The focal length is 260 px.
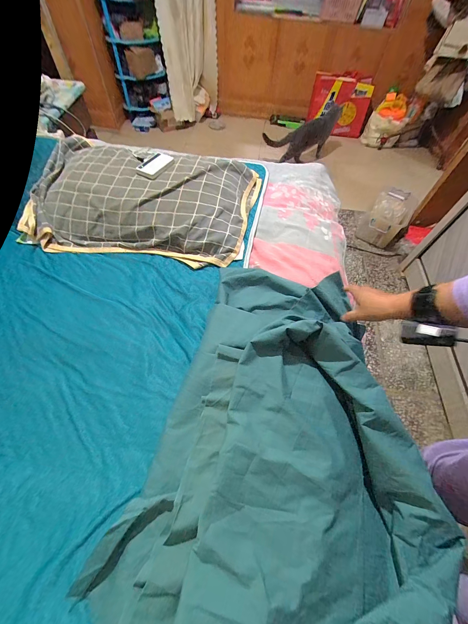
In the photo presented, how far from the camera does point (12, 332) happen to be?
574 mm

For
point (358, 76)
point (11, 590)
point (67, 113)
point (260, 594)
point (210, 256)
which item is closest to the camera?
point (260, 594)

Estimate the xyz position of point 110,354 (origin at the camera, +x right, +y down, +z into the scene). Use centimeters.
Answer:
(-26.5, 9.0, 55.0)

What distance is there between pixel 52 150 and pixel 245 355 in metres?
0.904

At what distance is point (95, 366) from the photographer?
1.768 ft

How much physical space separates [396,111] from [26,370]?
2798 mm

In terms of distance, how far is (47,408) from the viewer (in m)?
0.502

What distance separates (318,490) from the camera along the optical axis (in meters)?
0.388

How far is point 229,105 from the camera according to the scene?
220.3cm

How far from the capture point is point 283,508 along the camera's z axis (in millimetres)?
380

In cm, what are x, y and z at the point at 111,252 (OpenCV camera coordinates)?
(-33.7, -16.3, 70.7)

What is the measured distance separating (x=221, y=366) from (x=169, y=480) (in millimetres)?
192

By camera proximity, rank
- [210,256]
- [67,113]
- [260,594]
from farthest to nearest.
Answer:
[67,113] → [210,256] → [260,594]

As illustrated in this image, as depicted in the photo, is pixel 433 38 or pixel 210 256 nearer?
pixel 210 256

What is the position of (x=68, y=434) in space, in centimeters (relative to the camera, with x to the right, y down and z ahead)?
(-30.9, 22.8, 47.9)

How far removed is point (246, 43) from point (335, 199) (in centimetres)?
185.0

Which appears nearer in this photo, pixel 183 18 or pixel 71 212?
pixel 71 212

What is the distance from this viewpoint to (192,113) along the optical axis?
6.707 feet

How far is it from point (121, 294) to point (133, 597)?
0.528 metres

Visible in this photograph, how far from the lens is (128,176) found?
28.37 inches

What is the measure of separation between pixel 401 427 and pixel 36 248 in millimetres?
973

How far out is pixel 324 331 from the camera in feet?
1.502

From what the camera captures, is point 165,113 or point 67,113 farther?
point 165,113
